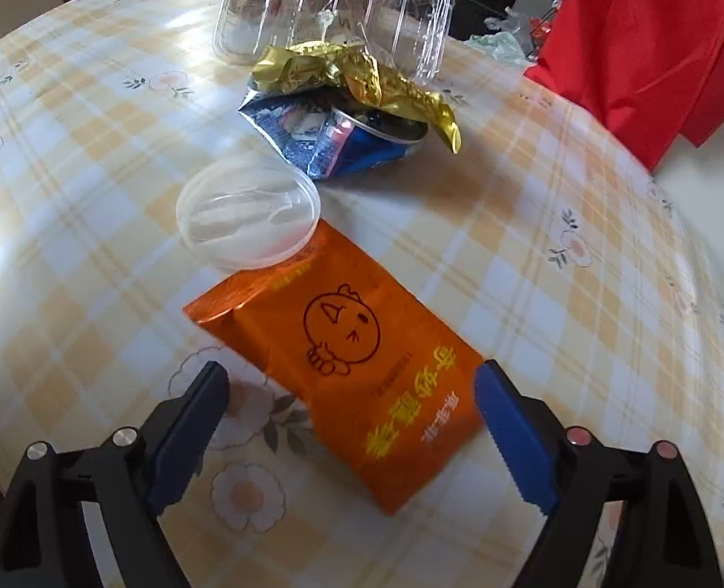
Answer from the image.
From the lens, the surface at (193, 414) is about 8.0 cm away.
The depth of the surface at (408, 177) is 19.4 cm.
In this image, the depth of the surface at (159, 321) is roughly 12.2 cm.
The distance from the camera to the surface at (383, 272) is 15.7 cm.
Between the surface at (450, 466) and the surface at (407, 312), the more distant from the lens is the surface at (407, 312).
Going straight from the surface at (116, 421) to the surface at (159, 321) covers 4.4 cm.
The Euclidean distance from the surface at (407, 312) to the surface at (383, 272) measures 2.2 cm.
